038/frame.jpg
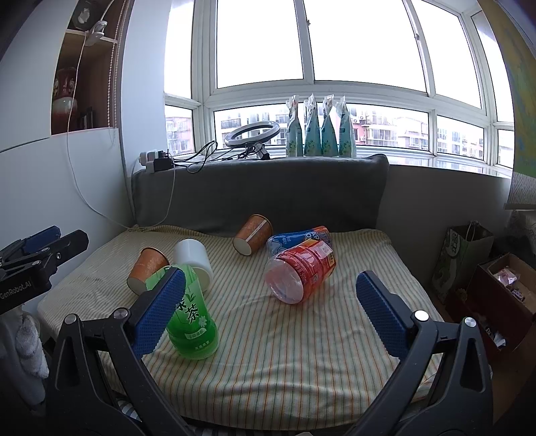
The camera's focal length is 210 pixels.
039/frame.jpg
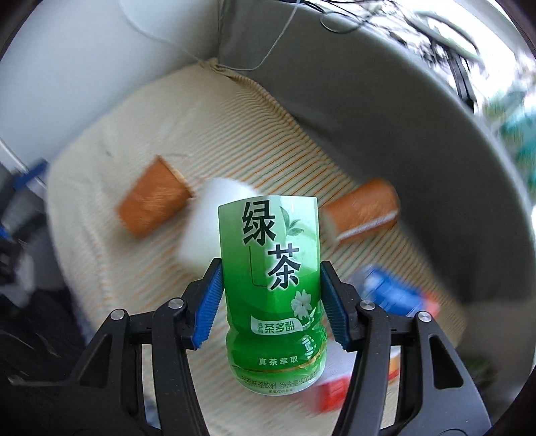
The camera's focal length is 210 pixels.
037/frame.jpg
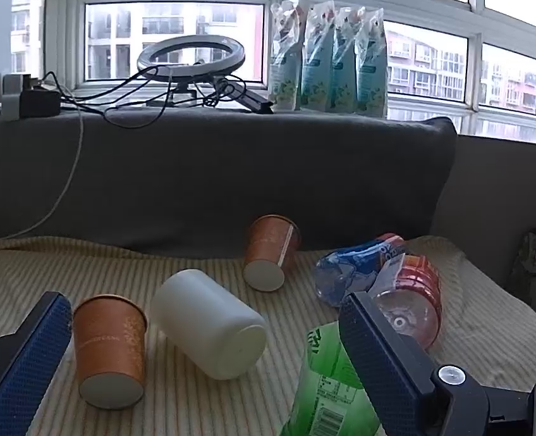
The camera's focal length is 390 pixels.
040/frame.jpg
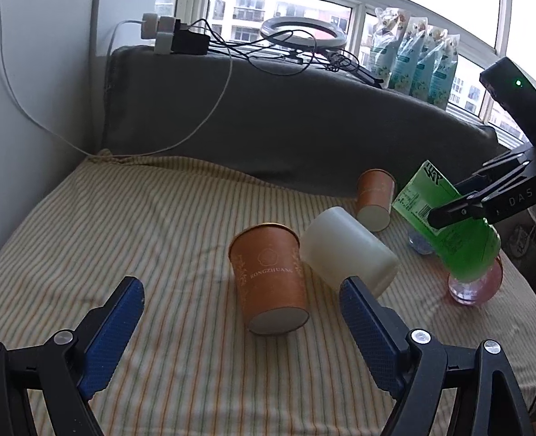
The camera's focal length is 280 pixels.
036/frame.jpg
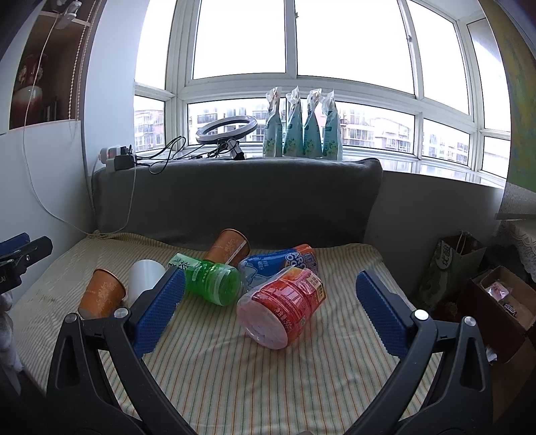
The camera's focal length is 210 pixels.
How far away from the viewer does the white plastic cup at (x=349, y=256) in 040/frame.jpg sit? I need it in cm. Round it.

Somewhere near 26 cm.

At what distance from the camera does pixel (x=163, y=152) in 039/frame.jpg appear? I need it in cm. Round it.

Depth: 28 cm.

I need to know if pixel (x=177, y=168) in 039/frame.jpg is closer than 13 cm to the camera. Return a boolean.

false

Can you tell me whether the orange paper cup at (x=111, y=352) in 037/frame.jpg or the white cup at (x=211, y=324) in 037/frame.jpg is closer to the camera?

The orange paper cup is closest.

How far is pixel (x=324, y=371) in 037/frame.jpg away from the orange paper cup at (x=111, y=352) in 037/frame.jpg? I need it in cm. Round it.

About 17 cm.

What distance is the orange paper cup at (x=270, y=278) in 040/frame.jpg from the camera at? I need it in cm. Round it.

Estimated at 22 cm.

